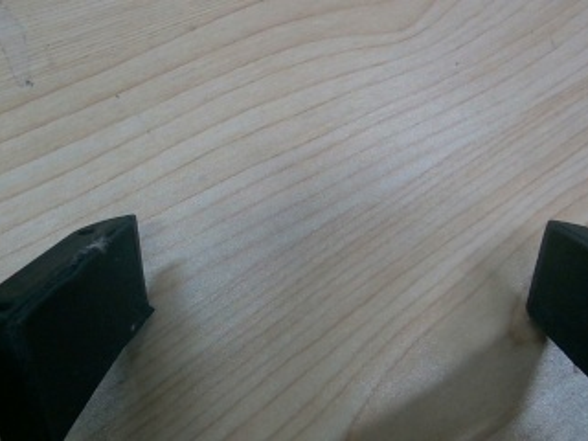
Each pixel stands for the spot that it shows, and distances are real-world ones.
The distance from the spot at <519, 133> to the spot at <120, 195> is 115 mm.
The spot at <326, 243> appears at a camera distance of 102 mm.
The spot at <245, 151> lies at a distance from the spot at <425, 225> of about 53 mm.
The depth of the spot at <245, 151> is 113 mm.
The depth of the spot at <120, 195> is 107 mm.
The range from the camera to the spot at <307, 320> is 94 mm.
